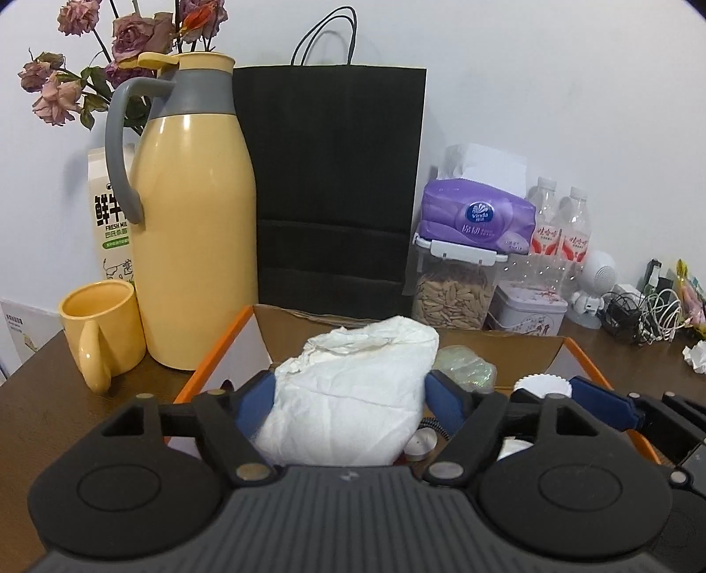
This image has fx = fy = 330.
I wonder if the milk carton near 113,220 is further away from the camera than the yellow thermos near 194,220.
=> yes
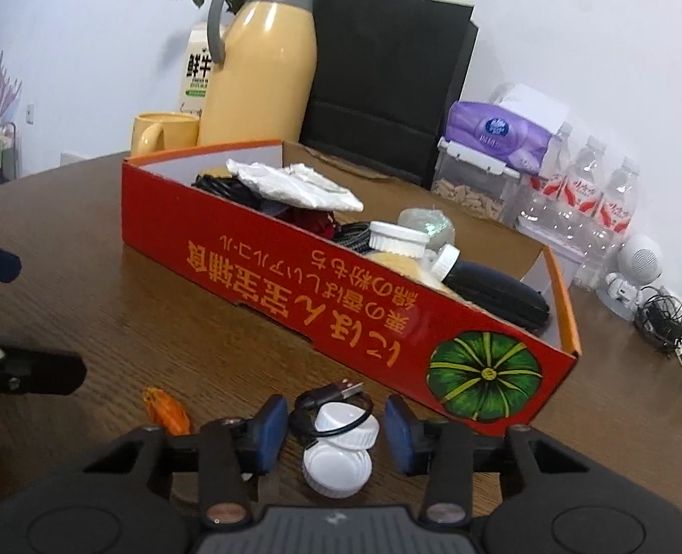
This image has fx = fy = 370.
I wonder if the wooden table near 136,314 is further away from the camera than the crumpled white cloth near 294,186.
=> no
